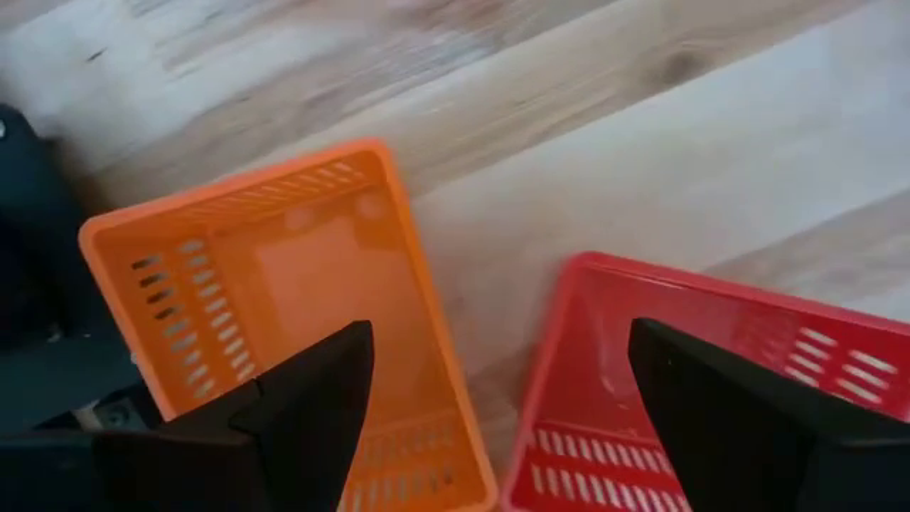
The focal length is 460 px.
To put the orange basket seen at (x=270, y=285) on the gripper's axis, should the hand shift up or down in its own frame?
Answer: The gripper should go down.
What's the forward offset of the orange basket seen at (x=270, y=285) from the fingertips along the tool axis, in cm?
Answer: Estimated 11 cm.
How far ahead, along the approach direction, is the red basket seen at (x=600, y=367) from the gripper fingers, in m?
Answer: Close to 0.11 m.
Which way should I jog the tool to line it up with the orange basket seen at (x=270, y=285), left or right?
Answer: Easy: left.
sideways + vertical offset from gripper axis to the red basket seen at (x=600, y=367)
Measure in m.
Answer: Go 0.06 m right and 0.08 m down.
